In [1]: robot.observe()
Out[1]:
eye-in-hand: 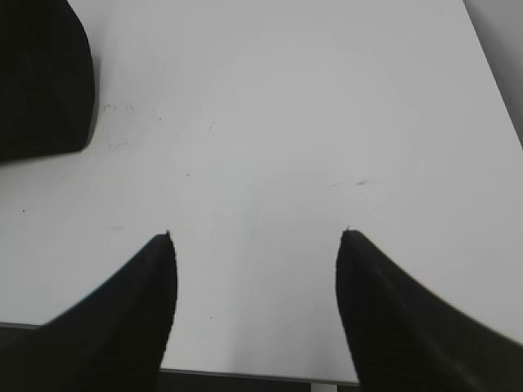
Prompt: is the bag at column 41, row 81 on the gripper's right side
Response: No

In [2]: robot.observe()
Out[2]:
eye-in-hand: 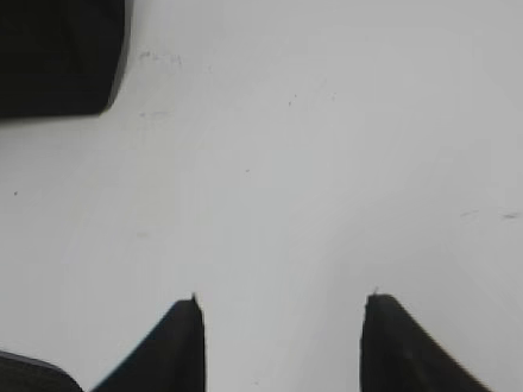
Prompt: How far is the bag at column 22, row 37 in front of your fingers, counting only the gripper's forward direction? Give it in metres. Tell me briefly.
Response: It's 0.277m.

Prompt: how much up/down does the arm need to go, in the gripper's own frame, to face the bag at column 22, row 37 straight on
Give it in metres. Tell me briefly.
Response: Go 0.029m up.

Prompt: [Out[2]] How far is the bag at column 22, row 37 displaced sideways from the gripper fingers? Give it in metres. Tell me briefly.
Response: 0.154m to the left, roughly.

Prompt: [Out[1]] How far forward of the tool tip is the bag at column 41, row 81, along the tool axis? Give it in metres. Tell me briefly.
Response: Something like 0.258m.

